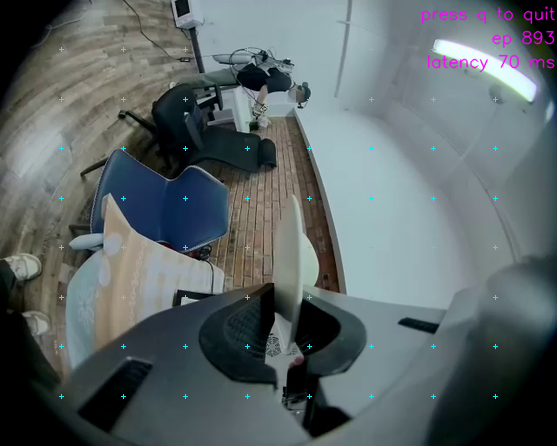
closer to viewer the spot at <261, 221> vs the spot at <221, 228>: The spot at <221, 228>.
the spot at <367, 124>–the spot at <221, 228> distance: 246.8 cm.
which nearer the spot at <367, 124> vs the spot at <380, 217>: The spot at <380, 217>.
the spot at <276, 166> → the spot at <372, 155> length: 101.4 cm.
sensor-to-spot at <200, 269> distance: 51.5 cm.
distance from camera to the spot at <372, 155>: 110.0 cm.
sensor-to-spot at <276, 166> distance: 118.9 cm.
